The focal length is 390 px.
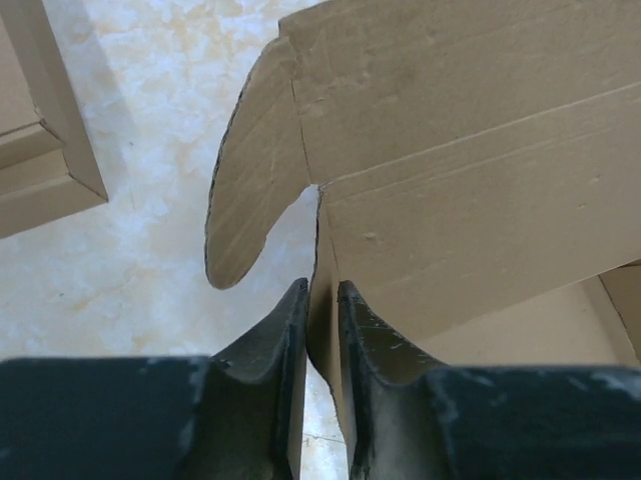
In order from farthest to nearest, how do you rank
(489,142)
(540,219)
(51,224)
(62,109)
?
(51,224) > (62,109) > (540,219) > (489,142)

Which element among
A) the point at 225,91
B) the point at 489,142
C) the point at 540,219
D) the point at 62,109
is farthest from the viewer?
the point at 225,91

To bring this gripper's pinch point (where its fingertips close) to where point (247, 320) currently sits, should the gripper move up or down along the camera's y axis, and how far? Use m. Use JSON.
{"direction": "down", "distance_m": 0.049}

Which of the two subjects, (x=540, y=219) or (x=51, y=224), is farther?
(x=51, y=224)

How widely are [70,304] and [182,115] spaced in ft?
0.631

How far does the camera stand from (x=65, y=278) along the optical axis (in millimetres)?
326

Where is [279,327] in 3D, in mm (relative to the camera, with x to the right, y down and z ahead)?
(-11, 22, 99)

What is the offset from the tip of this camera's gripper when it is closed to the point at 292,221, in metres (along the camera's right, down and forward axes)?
(-0.031, -0.036, 0.206)

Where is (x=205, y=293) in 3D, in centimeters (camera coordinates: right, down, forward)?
(-10.3, 4.5, 33.5)

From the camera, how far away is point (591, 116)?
0.619 ft

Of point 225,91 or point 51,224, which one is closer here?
point 51,224

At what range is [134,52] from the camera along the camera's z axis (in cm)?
37.2

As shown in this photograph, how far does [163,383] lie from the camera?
0.033 m

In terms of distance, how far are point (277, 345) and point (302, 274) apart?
0.261 m

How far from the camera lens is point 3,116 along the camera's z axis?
25.5 centimetres

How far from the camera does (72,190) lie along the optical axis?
0.973 feet

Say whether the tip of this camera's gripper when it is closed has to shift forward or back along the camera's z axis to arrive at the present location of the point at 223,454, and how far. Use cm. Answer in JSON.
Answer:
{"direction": "back", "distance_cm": 10.7}

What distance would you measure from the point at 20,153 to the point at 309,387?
0.910 feet

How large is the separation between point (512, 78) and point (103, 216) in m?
0.327

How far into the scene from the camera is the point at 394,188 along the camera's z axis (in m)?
0.184

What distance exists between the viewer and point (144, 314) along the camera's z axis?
0.327m

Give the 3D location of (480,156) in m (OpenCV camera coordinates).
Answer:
(0.075, -0.041, 0.189)

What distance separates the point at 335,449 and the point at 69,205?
0.973 feet

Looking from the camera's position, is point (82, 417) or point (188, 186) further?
point (188, 186)

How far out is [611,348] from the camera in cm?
33.5

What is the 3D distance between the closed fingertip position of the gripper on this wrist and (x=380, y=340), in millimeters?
61

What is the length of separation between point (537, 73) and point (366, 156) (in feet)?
0.270
